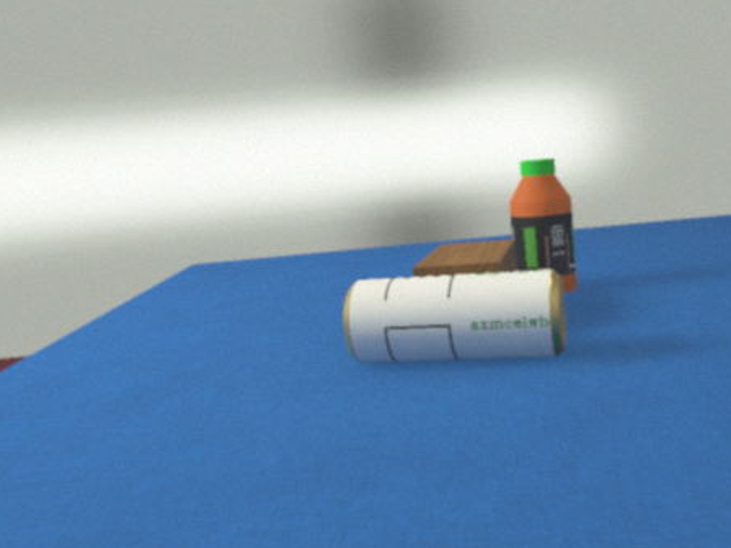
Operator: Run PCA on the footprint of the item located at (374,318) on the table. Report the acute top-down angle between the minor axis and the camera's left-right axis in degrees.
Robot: 72
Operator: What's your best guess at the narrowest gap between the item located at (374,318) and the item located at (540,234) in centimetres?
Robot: 17.3
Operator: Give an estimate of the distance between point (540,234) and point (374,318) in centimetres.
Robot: 24.1
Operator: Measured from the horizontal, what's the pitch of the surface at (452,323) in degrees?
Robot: 86
